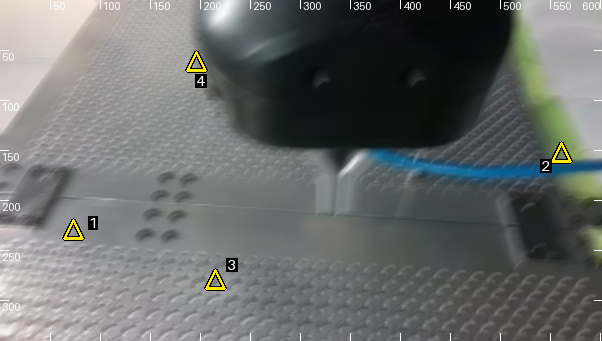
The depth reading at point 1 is 52.3 centimeters.
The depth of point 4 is 74.9 centimeters.
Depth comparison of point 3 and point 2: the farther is point 2.
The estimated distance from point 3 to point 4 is 42.4 centimeters.
